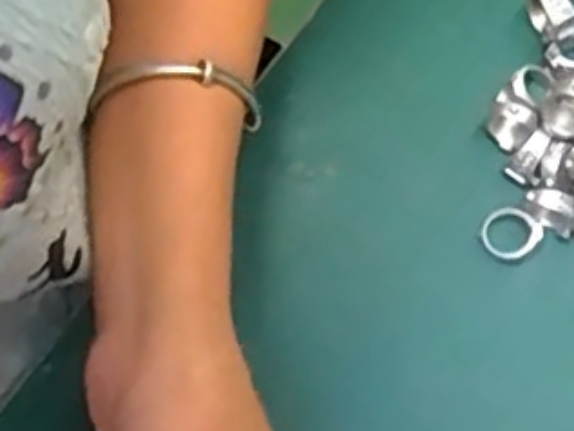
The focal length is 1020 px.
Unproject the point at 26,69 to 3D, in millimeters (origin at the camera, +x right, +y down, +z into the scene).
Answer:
(-62, -35, 244)

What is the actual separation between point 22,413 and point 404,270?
155 mm

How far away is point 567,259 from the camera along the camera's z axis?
39.8cm

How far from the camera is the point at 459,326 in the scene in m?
0.391

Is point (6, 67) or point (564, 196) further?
point (564, 196)

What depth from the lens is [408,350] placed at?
392 millimetres

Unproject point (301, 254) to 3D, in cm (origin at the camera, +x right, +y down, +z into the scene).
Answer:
(0.6, 1.5, 40.4)

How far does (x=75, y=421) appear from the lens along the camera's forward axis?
1.265 ft

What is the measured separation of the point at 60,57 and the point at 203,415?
10.9 cm

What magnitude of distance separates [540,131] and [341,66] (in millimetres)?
86

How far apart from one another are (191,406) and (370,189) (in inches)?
5.71

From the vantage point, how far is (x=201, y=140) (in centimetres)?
33.2

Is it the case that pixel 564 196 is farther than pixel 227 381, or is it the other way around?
pixel 564 196

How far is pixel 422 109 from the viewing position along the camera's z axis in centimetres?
41.6

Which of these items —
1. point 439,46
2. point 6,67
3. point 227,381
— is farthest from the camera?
point 439,46

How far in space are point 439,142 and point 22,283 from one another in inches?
7.22

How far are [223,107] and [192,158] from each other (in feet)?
0.094

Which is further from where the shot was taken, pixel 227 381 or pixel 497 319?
pixel 497 319

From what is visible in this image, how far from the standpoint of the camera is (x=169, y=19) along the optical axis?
0.355 metres

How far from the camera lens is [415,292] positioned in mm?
396

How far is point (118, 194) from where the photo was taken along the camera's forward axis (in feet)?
1.059

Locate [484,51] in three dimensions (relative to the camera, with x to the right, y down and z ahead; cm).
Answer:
(8.2, -6.8, 41.9)

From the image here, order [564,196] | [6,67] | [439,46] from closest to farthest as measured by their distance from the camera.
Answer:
[6,67], [564,196], [439,46]
